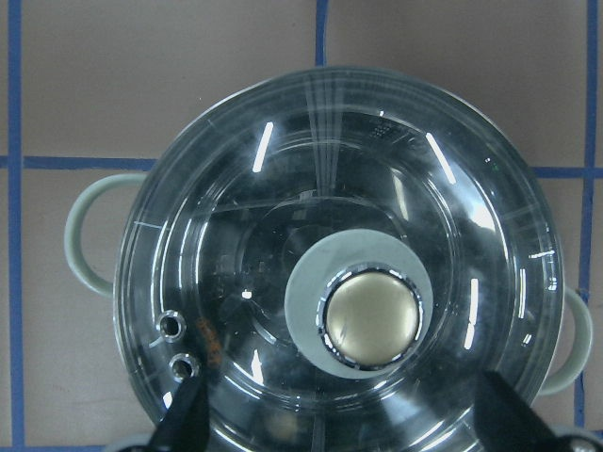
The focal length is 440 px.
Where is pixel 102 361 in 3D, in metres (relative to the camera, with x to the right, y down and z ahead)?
(-0.169, 0.113, 0.361)

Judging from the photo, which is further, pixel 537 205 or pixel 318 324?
pixel 537 205

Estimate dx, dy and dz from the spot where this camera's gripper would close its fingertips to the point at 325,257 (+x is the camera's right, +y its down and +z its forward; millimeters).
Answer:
(-3, -45, 23)

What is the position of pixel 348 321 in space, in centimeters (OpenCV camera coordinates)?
(1.6, 3.7, 16.7)

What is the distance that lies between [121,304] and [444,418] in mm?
186

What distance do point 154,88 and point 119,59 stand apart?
35 millimetres

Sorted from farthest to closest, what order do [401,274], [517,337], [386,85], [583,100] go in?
[583,100], [517,337], [386,85], [401,274]

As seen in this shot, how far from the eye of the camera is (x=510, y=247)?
0.764 feet

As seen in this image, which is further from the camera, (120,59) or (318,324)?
(120,59)

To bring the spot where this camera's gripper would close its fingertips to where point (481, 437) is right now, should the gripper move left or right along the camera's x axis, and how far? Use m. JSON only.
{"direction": "right", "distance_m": 0.045}

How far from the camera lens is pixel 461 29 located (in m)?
0.366

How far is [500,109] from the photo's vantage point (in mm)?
371

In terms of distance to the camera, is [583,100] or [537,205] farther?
[583,100]

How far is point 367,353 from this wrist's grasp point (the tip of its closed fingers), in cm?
1.7

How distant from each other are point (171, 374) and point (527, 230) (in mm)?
203

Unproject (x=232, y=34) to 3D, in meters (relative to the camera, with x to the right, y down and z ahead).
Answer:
(-0.060, -0.155, 0.354)

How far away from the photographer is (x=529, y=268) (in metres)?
0.233

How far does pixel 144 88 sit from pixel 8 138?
11.6 cm

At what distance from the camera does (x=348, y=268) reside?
17.3 cm

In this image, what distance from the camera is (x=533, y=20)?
0.370 meters

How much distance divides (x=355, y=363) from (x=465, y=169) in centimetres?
12.1

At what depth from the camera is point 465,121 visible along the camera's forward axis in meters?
0.221

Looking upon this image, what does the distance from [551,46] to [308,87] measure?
0.890ft

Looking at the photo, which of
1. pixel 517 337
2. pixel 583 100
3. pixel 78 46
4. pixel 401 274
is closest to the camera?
pixel 401 274

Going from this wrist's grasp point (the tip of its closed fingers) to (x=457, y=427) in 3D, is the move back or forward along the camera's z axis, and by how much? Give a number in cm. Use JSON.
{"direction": "forward", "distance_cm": 8.0}

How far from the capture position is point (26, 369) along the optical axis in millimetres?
357

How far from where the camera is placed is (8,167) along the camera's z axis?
35.0 centimetres
